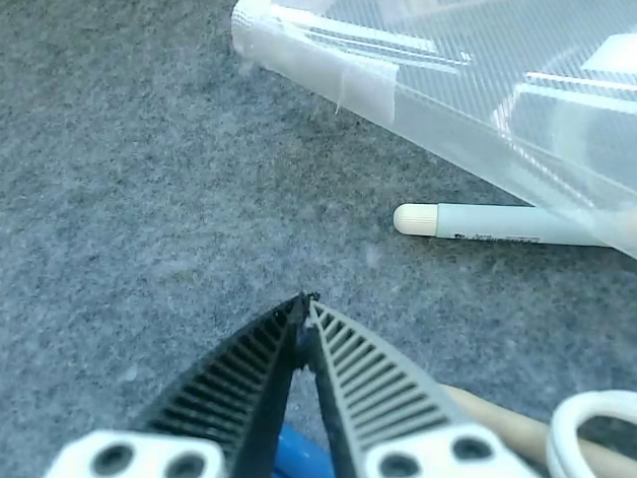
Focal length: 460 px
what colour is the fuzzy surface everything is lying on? the fuzzy surface is grey.
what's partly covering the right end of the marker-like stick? a clear plastic sheet or bag is lying over that end of it.
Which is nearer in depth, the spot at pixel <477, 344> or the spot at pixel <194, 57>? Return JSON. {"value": "spot at pixel <477, 344>"}
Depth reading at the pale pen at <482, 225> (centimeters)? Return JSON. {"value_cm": 17.8}
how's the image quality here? a bit soft and grainy, with bright glare at the top right
